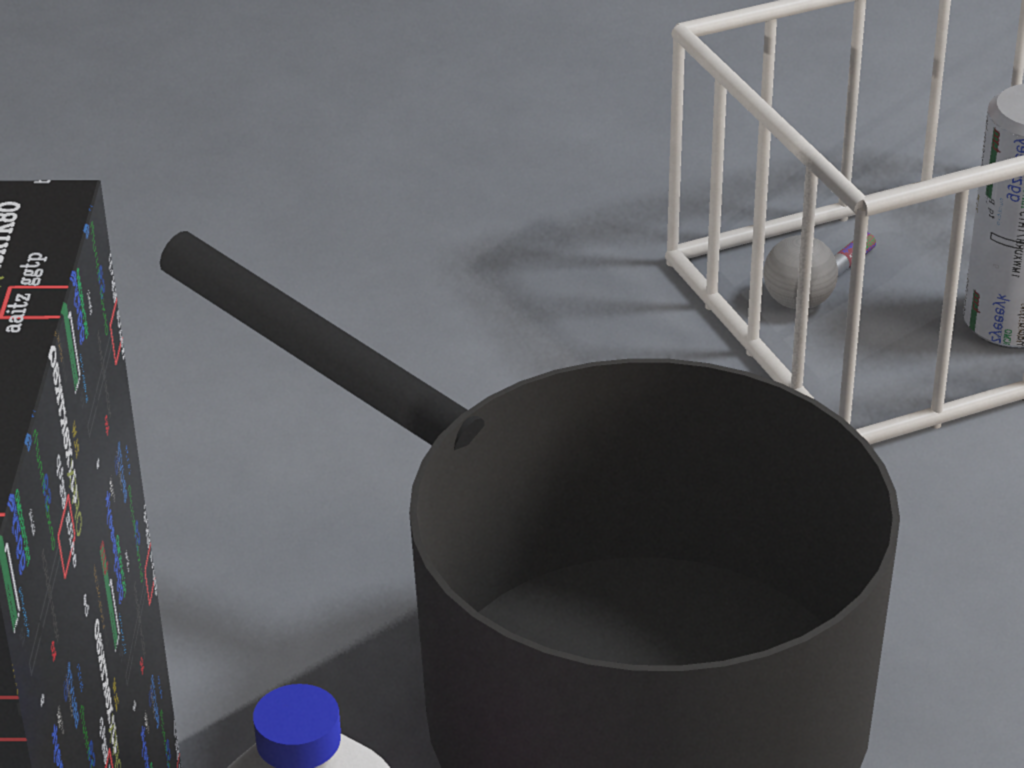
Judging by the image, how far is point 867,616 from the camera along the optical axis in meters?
0.94

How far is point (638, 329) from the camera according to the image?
4.174 ft

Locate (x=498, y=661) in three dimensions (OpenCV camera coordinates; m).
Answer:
(-0.005, 0.108, 0.925)

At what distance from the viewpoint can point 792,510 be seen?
106.7 cm

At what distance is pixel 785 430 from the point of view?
1047mm

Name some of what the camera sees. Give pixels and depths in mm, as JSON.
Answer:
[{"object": "pot", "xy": [623, 554], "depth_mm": 1116}]

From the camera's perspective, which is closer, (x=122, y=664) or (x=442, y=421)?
(x=122, y=664)

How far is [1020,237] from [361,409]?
34.6 cm

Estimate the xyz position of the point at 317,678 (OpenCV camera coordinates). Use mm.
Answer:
(-87, 131, 1061)

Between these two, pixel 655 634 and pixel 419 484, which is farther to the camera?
pixel 655 634

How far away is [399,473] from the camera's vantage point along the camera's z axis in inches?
46.34

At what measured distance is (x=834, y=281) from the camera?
4.163 feet

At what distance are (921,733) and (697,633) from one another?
11.1cm

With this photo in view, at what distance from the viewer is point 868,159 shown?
1408 mm

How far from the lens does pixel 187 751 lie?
1026 millimetres

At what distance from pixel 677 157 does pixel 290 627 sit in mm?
355

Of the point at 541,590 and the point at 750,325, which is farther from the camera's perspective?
the point at 750,325

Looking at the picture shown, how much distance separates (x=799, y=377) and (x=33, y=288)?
538 millimetres
